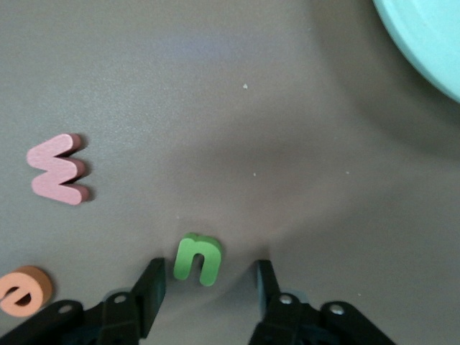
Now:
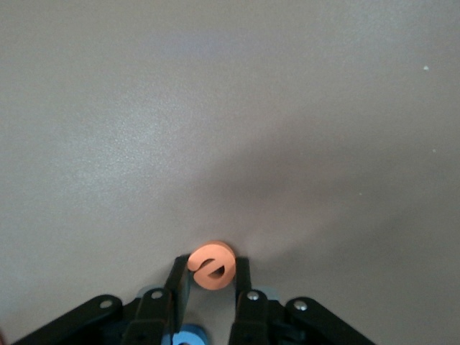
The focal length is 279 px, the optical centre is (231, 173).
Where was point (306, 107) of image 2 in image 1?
[117, 125]
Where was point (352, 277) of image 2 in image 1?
[171, 298]
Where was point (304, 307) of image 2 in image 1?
on the gripper
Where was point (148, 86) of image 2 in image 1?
out of view
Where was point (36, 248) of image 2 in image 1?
out of view
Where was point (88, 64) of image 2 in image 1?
out of view
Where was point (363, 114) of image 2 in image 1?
[178, 134]
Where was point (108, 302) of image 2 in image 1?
on the gripper
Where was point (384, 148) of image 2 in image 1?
[200, 171]
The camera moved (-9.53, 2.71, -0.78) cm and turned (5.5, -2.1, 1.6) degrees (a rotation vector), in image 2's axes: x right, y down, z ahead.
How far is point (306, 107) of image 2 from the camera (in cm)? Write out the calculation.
Same point in image 1: (117, 125)
Lens distortion: small
Corrected for the turn = (117, 125) rotated by (-5.5, 2.1, -1.6) degrees = (129, 156)
Disparity in x = 129 − 306 = -177 px
Pixels from centre = 129 − 231 = -102 px
Depth = (focal length × move right − pixels from centre × move ahead) ÷ disparity = (279 × (-9.53) − (-102) × (-0.78)) ÷ (-177) = (-2658.87 − 79.56) ÷ (-177) = -2738.43 ÷ (-177) = 15.5 cm
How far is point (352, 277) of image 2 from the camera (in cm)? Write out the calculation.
Same point in image 1: (171, 298)
Lens distortion: small
Corrected for the turn = (171, 298) rotated by (-5.5, 2.1, -1.6) degrees = (183, 332)
Disparity in x = 183 − 352 = -169 px
Pixels from centre = 183 − 231 = -48 px
Depth = (focal length × move right − pixels from centre × move ahead) ÷ disparity = (279 × (-9.53) − (-48) × (-0.78)) ÷ (-169) = (-2658.87 − 37.44) ÷ (-169) = -2696.31 ÷ (-169) = 16.0 cm
